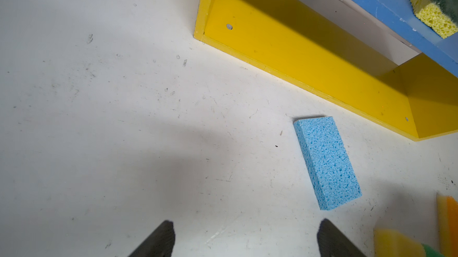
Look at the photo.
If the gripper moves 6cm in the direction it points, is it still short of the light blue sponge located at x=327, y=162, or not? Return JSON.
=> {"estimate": true}
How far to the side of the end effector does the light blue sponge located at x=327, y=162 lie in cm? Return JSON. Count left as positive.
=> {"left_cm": -11.8}
